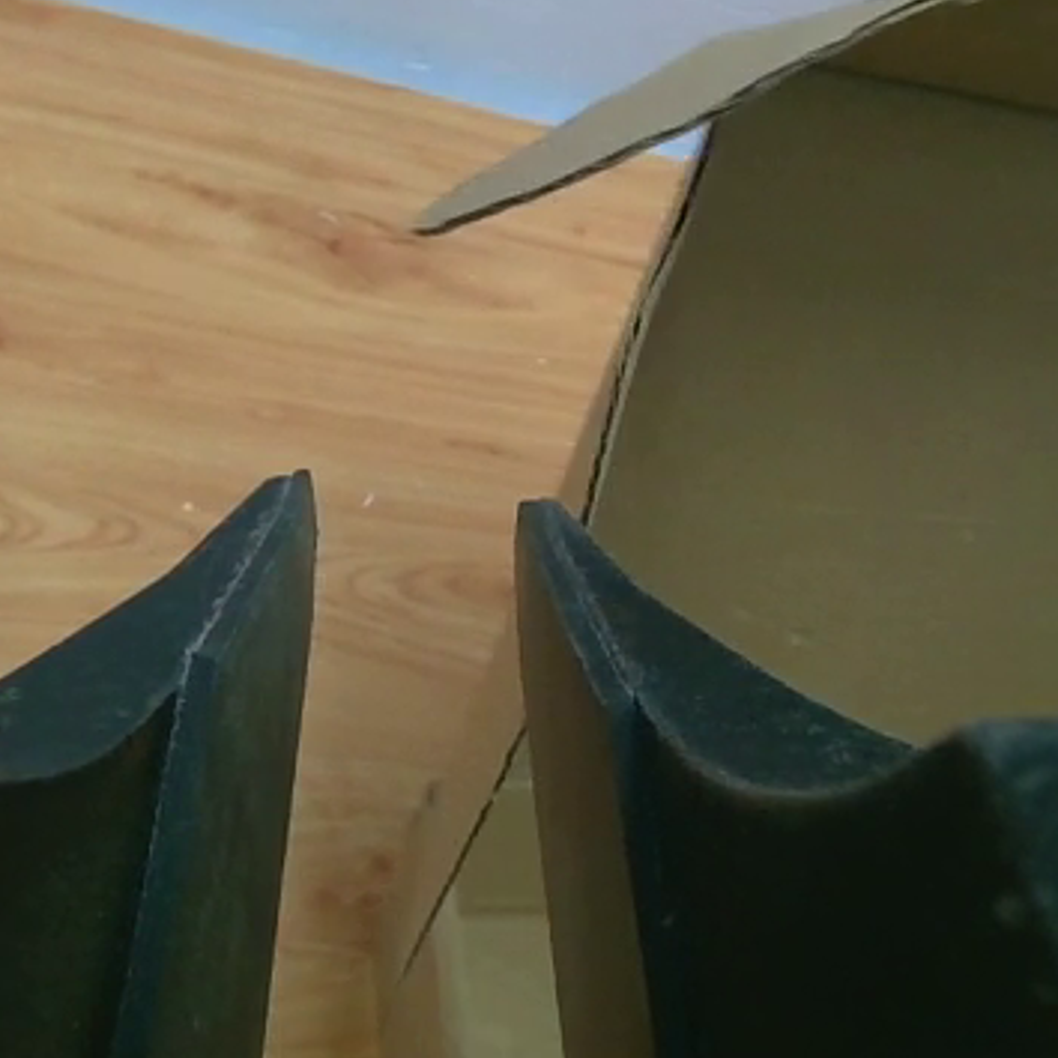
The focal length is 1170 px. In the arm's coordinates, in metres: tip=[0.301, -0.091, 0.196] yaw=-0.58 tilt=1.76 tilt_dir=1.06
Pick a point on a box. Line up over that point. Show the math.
Box: pixel (972, 419)
Spot straight below the gripper: (123, 1055)
Error right in the image ~ 0.108 m
Error up in the image ~ 0.058 m
Image right, in the arm's axes = (cos(yaw), sin(yaw)) = (cos(-0.58), sin(-0.58)) = (0.836, -0.548)
Image up, in the arm's axes = (-sin(yaw), cos(yaw)) = (0.548, 0.836)
Move = error right * image right + error up * image up = 0.108 * (0.836, -0.548) + 0.058 * (0.548, 0.836) = (0.122, -0.011) m
Goal = tip + move = (0.301, -0.091) + (0.122, -0.011) = (0.423, -0.102) m
Distance to move = sqrt(0.122**2 + (-0.011)**2) = 0.122 m
Lined up before the move (within 0.02 m)? 0.122 >= 0.02, so no
